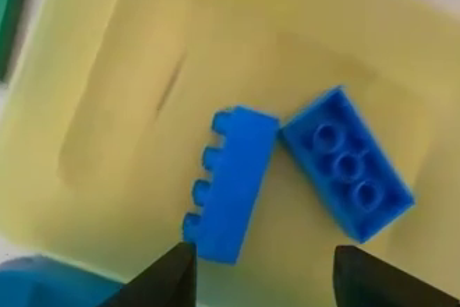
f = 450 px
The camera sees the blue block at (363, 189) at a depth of 8.0 inches.
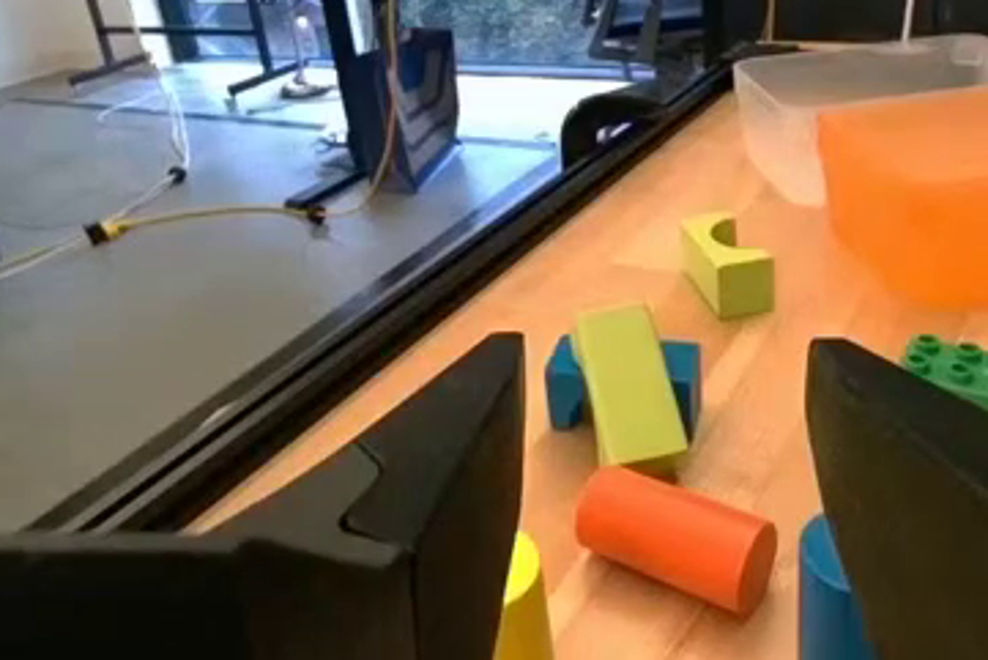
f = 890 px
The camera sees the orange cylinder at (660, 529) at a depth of 11.1 inches.
